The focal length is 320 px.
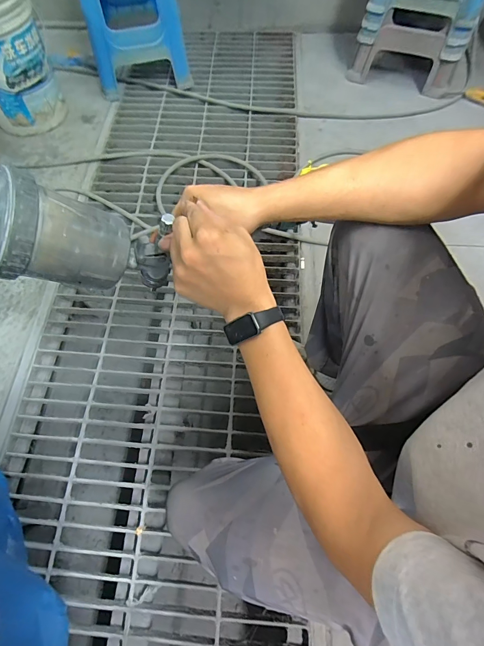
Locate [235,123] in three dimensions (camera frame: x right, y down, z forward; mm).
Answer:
(-39, -735, 1238)

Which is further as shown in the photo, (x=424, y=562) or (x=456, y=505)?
(x=456, y=505)

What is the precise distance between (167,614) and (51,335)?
702mm

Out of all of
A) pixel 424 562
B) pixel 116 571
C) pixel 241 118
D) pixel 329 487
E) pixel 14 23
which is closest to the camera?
pixel 424 562

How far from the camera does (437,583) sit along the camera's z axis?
19.1cm

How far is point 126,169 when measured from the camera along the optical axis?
1.110 m

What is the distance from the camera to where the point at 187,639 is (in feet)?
1.866

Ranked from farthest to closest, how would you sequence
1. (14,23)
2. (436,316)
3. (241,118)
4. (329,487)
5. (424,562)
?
(241,118) > (14,23) > (436,316) > (329,487) > (424,562)

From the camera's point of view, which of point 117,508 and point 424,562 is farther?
point 117,508

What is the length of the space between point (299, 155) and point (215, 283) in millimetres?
1083

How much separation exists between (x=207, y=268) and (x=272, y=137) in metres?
1.128

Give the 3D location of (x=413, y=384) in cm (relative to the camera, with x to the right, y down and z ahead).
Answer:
(20.4, 7.8, 39.8)

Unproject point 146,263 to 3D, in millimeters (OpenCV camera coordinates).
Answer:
(-124, -71, 400)

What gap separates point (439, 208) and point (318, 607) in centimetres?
48.2

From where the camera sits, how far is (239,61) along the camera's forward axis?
4.681 feet

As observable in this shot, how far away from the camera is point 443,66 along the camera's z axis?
1.359 metres

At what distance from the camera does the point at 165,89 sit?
50.52 inches

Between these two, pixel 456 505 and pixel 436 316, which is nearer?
pixel 456 505

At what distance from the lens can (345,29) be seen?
163.5 centimetres

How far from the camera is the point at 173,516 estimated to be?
48.2 centimetres

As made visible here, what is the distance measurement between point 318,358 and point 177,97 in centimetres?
118.8

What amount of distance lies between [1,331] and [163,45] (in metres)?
1.083

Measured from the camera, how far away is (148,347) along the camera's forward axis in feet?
2.755
